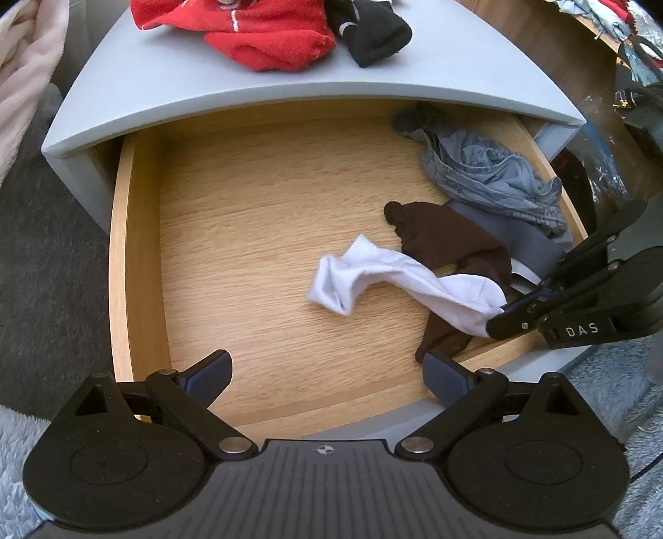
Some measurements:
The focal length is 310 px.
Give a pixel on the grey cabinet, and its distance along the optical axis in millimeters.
(137, 103), 136 mm
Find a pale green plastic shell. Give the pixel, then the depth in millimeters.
I can't spot any pale green plastic shell.
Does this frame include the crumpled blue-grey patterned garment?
yep
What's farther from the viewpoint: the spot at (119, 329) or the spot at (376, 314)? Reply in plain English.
My answer is the spot at (376, 314).
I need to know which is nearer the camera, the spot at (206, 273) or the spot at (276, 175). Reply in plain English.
The closer one is the spot at (206, 273).
